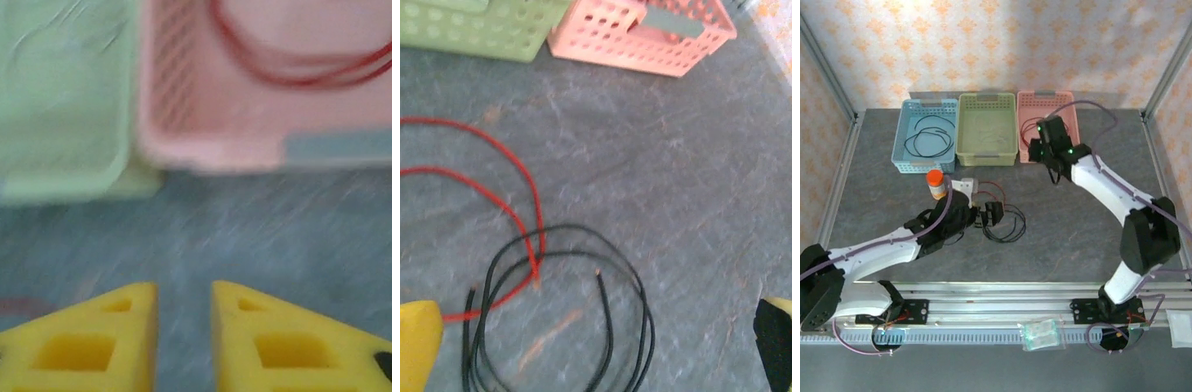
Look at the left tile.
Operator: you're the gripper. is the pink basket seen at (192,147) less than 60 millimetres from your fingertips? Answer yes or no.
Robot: No.
